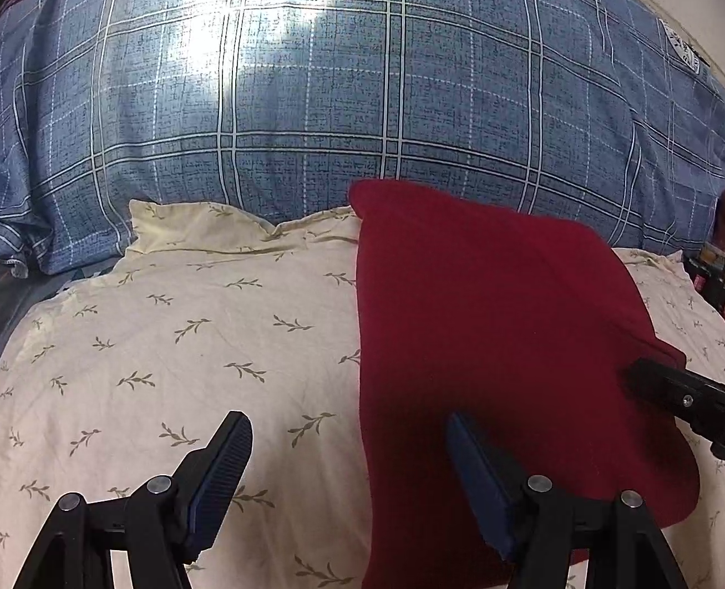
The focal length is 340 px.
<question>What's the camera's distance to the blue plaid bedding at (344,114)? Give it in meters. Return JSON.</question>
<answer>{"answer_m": 0.275}</answer>
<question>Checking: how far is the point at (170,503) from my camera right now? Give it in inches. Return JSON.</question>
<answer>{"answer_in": 2.4}</answer>
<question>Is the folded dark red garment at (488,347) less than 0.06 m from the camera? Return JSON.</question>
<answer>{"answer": false}</answer>
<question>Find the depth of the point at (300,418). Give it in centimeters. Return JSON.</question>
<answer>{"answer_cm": 16.5}</answer>
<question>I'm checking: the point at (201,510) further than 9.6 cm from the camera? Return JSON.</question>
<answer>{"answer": false}</answer>
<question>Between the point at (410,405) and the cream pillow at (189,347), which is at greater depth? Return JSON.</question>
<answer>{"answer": "cream pillow at (189,347)"}</answer>
